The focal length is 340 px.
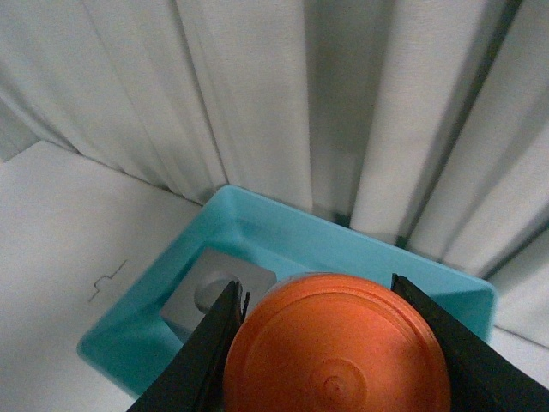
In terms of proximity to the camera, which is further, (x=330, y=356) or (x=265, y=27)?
(x=265, y=27)

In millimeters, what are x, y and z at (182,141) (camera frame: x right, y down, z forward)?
(-114, -85, 420)

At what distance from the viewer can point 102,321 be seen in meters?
0.322

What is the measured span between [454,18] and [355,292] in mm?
184

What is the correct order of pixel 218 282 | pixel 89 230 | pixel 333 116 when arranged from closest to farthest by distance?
pixel 333 116, pixel 218 282, pixel 89 230

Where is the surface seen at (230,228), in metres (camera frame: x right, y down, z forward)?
(-0.059, 0.025, 0.454)

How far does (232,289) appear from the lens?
0.089 metres

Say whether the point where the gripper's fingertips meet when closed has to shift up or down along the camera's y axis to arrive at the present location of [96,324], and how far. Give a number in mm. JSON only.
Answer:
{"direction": "down", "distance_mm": 85}

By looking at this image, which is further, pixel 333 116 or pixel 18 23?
pixel 18 23

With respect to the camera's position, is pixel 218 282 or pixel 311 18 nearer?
pixel 311 18

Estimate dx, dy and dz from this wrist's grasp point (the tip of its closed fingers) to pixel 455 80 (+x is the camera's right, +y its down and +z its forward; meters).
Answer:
(0.105, -0.104, 0.111)

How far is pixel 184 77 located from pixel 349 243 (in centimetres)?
23.8

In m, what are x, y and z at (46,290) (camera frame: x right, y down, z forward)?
(-0.319, 0.113, 0.474)

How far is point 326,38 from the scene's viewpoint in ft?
0.825

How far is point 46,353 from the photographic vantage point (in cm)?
41.4

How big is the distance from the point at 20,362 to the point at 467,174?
0.522 m

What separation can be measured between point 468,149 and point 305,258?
0.800 ft

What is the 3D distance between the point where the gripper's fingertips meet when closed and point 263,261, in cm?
35.8

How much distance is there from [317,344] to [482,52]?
0.682ft

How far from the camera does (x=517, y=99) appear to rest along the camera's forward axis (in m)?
0.192

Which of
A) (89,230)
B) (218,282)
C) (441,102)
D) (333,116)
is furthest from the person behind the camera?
(89,230)

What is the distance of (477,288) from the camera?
0.315m

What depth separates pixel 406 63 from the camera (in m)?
0.208

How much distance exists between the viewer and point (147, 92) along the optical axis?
375 mm

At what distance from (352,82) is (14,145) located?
0.719 m

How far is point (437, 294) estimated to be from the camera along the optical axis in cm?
35.0

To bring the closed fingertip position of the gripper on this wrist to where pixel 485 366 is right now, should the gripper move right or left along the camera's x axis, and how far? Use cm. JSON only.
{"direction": "right", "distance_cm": 3.2}
